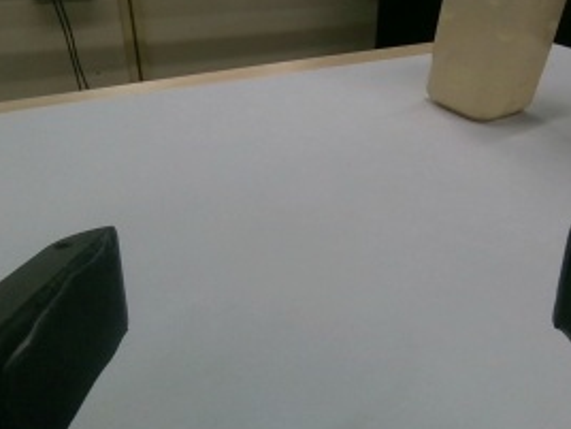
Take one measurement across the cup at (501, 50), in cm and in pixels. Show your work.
Physical span ≈ 9.7 cm
Edges: (435, 37), (545, 59)
Apparent span = √((545 - 435)² + (59 - 37)²) = 112 px
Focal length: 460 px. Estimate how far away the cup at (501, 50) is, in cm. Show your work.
Distance = focal length · physical span / apparent span = 460 · 9.7 / 112 = 39.8 cm
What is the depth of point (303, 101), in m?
0.445
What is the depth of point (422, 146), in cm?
37.4
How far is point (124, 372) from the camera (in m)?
0.191
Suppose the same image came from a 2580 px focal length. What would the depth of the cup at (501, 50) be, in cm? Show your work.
Distance = focal length · physical span / apparent span = 2580 · 9.7 / 112 = 223.4 cm
